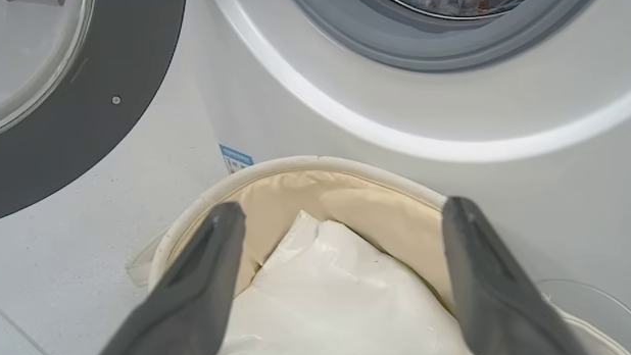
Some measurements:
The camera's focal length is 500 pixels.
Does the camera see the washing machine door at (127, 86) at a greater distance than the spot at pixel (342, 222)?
no
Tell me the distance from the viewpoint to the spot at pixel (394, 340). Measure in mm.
approx. 484mm
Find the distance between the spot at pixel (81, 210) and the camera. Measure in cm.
approx. 87.9cm
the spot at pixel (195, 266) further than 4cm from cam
yes
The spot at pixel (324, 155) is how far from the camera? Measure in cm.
approx. 53.6cm
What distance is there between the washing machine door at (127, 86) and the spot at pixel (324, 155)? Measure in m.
approx. 0.208m
